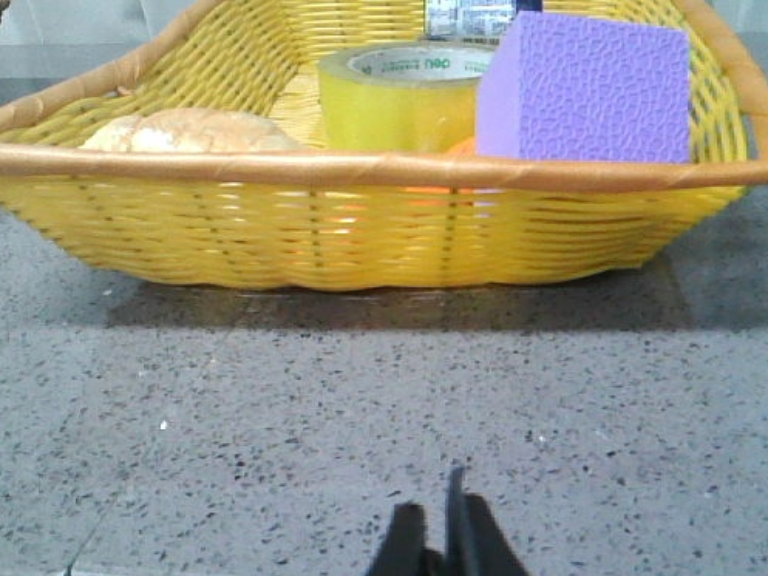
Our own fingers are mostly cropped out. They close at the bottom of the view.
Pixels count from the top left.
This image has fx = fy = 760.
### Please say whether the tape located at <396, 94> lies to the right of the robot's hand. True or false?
False

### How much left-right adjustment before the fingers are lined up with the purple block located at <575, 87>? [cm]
4.4 cm to the right

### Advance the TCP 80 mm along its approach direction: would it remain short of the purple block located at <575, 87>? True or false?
True

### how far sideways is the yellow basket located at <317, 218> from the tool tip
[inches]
1.6 in to the left

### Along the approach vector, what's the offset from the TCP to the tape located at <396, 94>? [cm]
25.5 cm

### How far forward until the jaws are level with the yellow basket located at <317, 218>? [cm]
15.7 cm

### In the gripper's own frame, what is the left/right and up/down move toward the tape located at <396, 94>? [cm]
1.9 cm to the left; 5.9 cm up

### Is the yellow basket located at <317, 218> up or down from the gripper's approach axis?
Up

